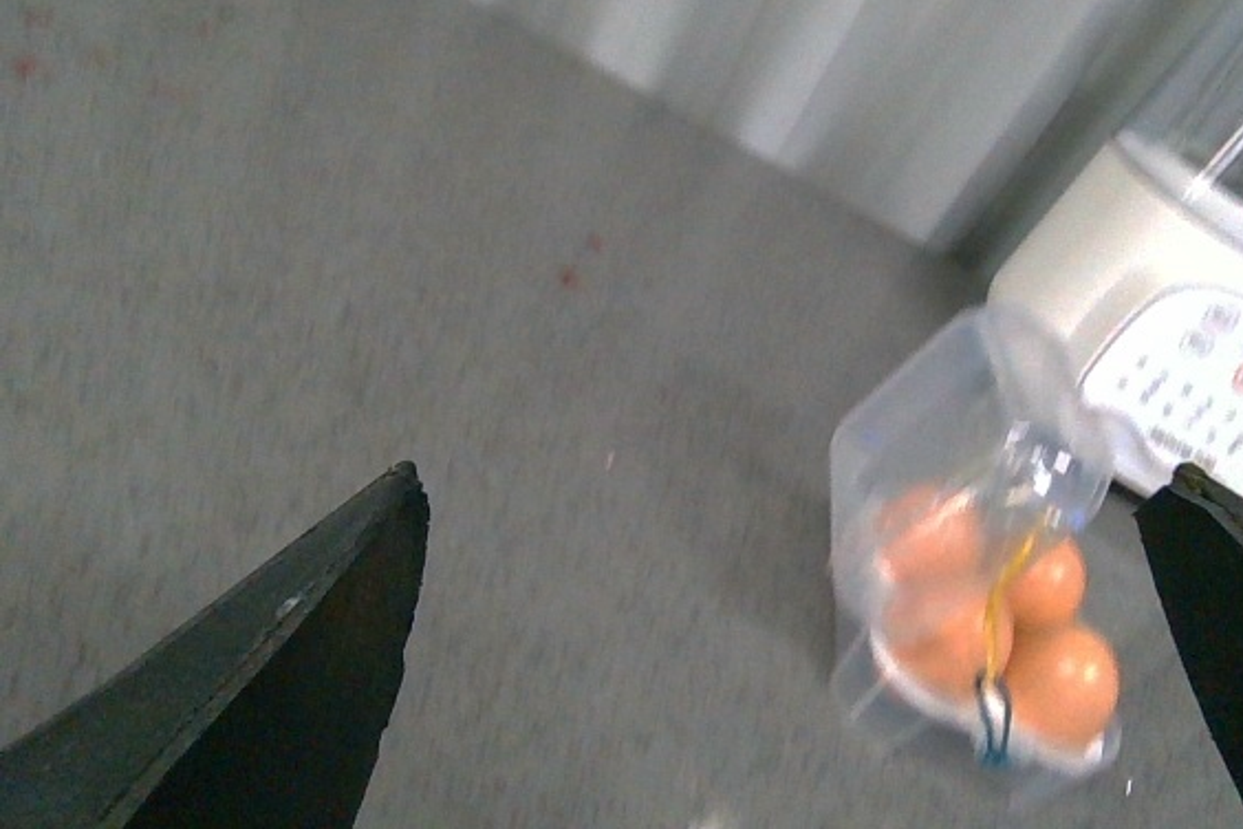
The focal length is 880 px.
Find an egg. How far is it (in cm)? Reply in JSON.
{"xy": [1061, 673], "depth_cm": 28.7}
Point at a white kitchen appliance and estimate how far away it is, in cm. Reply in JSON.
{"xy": [1217, 272], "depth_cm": 47.2}
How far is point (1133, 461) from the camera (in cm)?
51.6
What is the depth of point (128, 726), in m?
0.06
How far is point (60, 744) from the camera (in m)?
0.06
